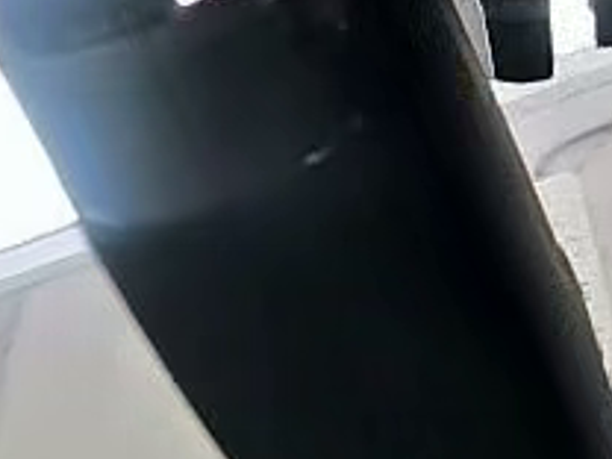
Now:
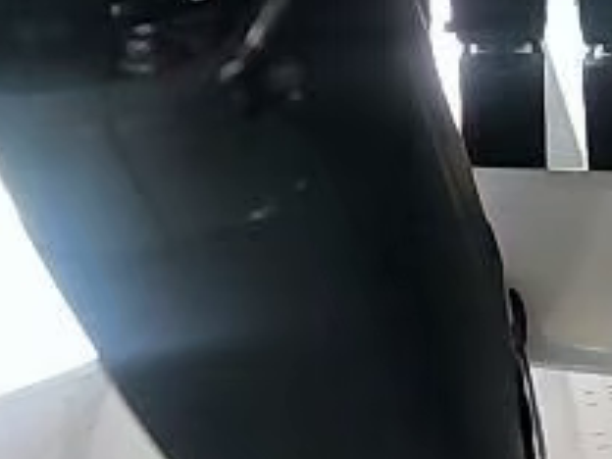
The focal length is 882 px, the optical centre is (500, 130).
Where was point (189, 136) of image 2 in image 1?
on the gripper
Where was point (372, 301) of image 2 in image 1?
on the gripper
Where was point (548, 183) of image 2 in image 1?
moved
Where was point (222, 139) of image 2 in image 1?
on the gripper
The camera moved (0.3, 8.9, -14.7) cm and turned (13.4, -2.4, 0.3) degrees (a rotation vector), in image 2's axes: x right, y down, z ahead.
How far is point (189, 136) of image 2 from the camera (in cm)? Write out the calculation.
In image 1: it moves with the camera, so can't triangulate
Depth by eye ≈ 6.1 cm
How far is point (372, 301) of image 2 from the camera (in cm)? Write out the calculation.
In image 1: it moves with the camera, so can't triangulate
Depth by eye ≈ 7.0 cm
